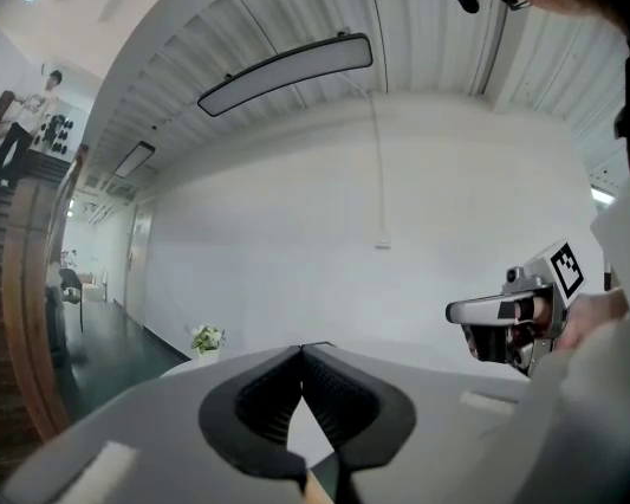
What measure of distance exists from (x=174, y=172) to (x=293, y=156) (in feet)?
6.661

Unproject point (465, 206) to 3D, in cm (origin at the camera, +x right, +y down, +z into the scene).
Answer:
(94.8, -29.5, 93.9)

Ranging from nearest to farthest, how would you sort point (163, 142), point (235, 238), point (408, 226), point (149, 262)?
point (408, 226) < point (235, 238) < point (163, 142) < point (149, 262)

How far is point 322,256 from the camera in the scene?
1185 mm

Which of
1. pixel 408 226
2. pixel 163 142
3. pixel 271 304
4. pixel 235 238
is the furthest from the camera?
pixel 163 142

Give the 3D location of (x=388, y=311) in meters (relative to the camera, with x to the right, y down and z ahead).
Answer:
(0.442, 0.353, 0.997)

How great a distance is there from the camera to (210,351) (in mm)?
498

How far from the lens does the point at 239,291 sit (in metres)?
1.357

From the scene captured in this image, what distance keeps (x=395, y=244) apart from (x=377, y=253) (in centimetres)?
12.3

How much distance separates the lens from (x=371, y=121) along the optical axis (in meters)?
1.229

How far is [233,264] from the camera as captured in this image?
4.657 feet

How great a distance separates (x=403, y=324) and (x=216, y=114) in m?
1.993

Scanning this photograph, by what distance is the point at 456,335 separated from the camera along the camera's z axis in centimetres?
84.1

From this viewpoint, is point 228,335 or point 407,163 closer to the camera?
point 407,163

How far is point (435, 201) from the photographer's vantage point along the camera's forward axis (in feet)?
3.301

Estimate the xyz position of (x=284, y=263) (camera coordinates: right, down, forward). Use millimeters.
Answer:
(-221, 81, 1266)

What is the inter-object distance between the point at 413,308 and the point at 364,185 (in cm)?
84.6

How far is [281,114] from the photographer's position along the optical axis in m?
1.542

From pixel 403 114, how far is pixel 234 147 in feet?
5.415

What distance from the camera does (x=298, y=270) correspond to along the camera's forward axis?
1.222 metres

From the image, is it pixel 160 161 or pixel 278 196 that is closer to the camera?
pixel 278 196

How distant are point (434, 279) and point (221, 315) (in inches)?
64.12

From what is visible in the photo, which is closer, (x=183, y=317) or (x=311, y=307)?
(x=311, y=307)
